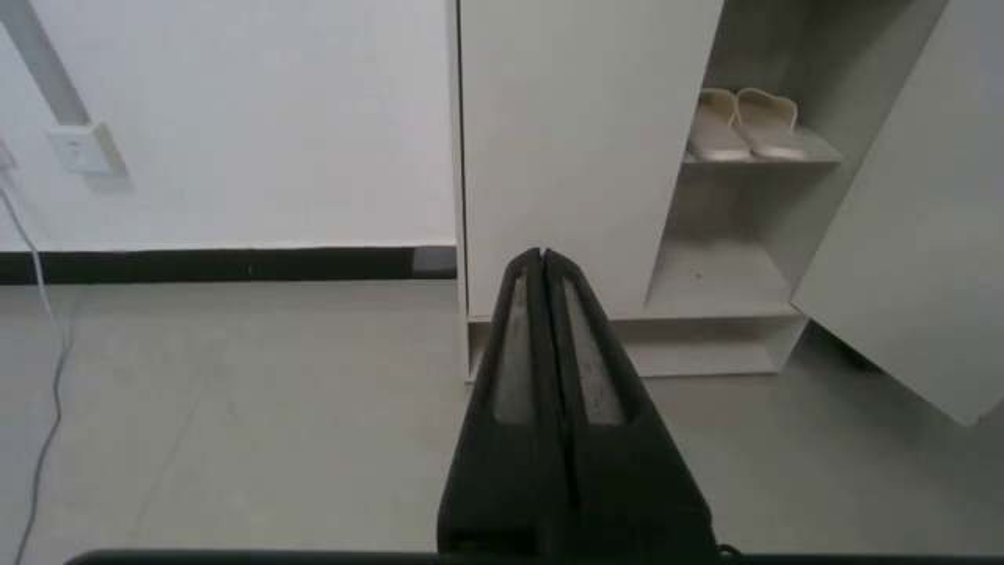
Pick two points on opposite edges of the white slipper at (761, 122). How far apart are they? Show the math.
Real span ≈ 6.4 cm
Opposite edges: (736, 121), (794, 125)
Span in pixels = √((794 - 736)² + (125 - 121)²) = 58 px
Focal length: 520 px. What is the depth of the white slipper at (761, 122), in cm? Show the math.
Distance = focal length · real span / span in pixels = 520 · 6.4 / 58 = 57.4 cm
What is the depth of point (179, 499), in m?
0.557
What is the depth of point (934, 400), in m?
0.509
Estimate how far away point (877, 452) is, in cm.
62.3
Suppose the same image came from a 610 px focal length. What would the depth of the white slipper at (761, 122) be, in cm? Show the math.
Distance = focal length · real span / span in pixels = 610 · 6.4 / 58 = 67.3 cm
